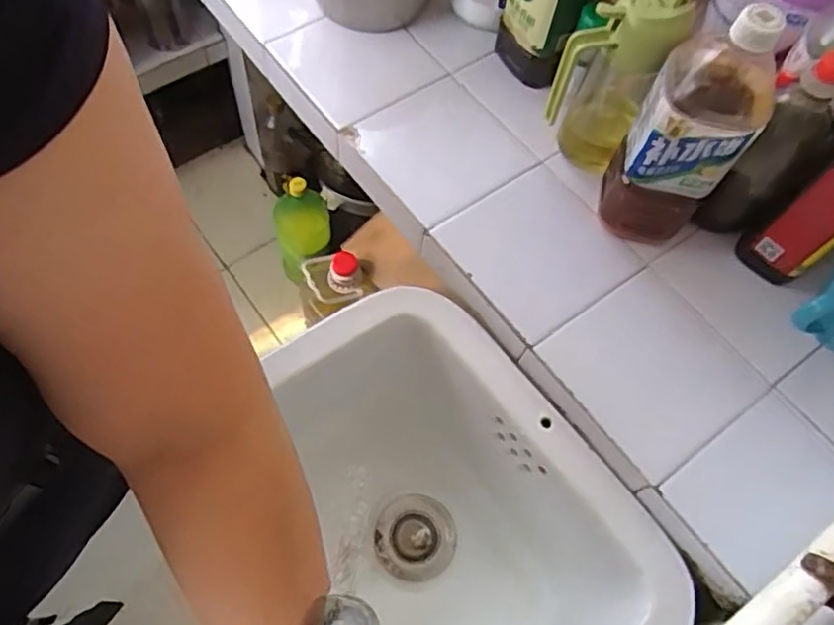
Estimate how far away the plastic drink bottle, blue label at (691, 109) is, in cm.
52.7
